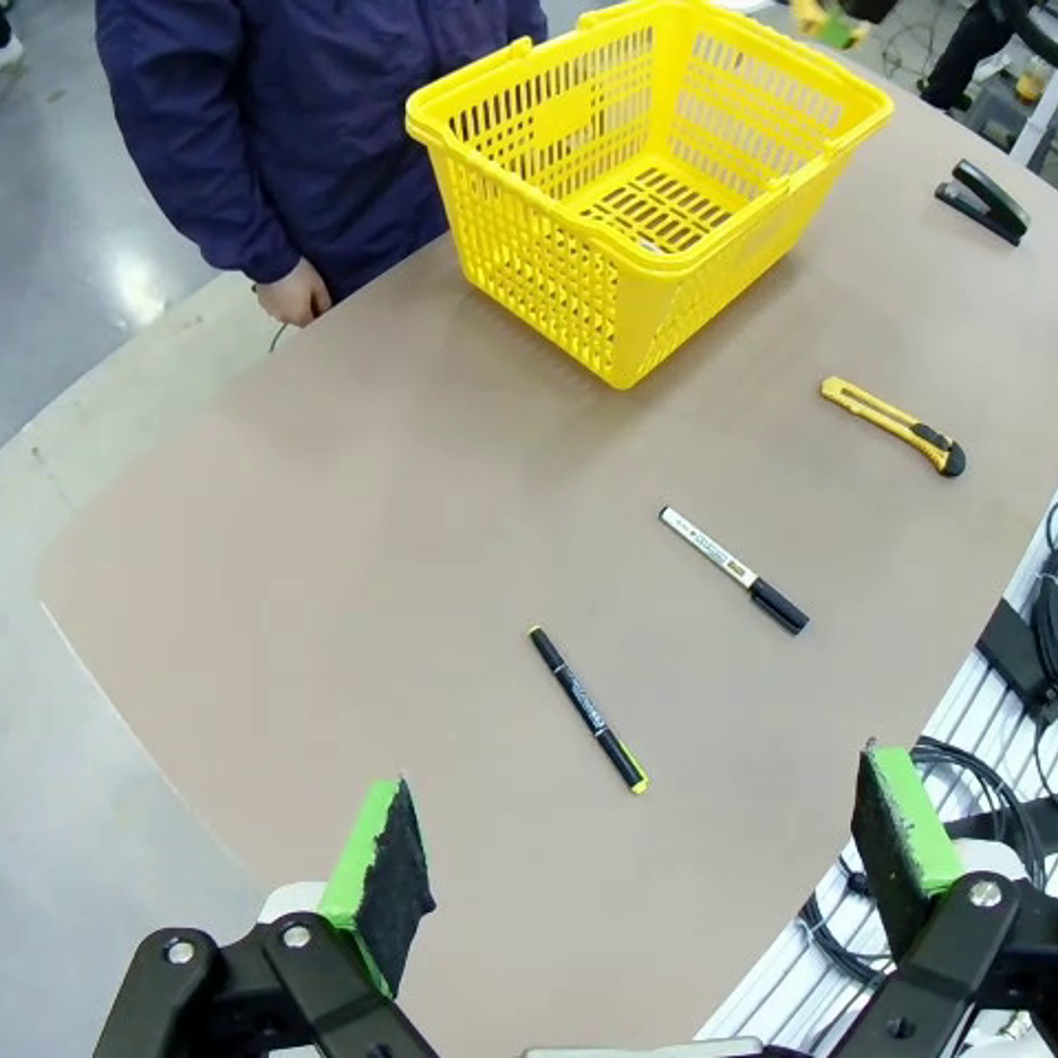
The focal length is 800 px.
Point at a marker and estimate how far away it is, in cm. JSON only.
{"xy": [754, 585], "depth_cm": 57.8}
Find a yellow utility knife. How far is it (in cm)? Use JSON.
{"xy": [942, 450], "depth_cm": 64.7}
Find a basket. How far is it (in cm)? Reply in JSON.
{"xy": [633, 164], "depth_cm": 77.1}
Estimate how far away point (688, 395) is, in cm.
65.8
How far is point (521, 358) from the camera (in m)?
0.66
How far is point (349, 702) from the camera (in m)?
0.52
